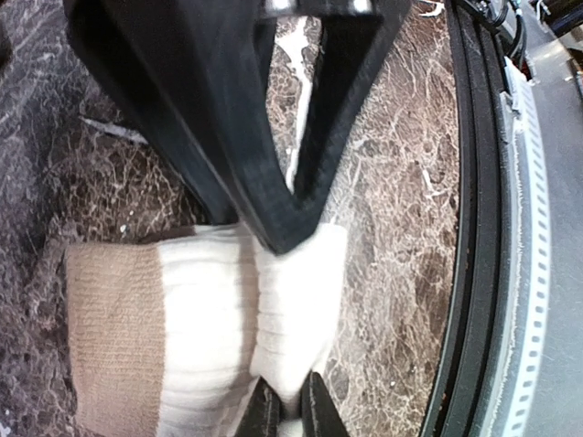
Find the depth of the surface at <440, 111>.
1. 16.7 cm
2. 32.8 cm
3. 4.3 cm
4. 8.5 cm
1
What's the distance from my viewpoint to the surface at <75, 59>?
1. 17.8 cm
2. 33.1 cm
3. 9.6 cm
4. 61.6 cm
3
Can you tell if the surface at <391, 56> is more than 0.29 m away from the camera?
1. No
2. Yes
1
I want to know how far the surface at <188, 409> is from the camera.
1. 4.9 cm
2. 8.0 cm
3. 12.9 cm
2
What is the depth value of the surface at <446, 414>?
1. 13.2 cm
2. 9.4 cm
1
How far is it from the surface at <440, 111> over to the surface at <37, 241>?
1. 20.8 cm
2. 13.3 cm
1
